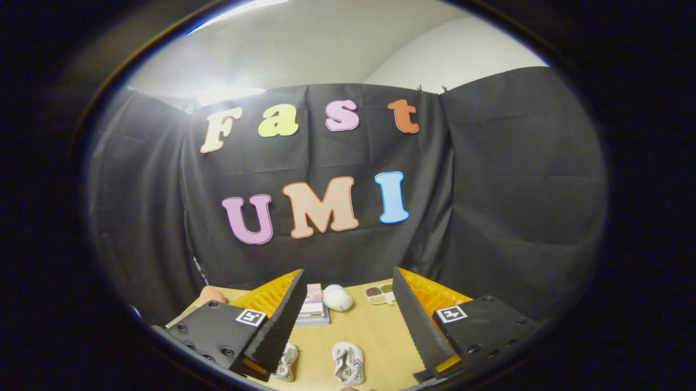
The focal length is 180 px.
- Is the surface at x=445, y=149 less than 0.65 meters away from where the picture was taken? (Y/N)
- N
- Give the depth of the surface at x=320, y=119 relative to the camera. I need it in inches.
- 34 inches
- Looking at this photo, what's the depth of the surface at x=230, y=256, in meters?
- 0.82 meters
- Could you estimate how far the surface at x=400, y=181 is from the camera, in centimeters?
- 98 centimeters
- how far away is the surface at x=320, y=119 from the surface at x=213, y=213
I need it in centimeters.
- 86 centimeters
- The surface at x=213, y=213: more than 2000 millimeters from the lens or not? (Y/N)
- N
